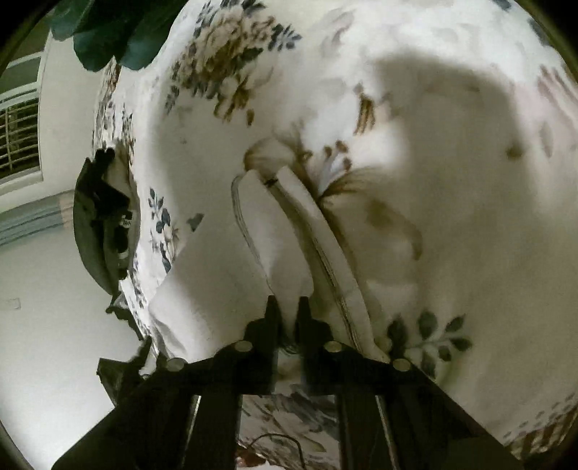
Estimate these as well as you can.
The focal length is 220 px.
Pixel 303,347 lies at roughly 82 mm from the camera.
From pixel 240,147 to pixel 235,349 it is 143 mm.
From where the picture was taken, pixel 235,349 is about 78 mm away.
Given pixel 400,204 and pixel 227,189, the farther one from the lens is pixel 227,189.
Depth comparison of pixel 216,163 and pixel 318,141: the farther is pixel 216,163.
